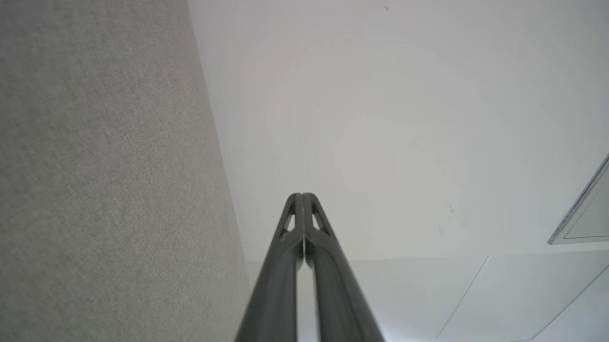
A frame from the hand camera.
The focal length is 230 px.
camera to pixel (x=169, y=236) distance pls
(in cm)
23.0
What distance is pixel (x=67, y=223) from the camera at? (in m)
0.133
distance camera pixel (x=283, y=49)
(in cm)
46.5
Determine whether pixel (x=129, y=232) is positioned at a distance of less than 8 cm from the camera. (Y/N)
N
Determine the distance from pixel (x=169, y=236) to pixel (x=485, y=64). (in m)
0.570
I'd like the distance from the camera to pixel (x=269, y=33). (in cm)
45.5
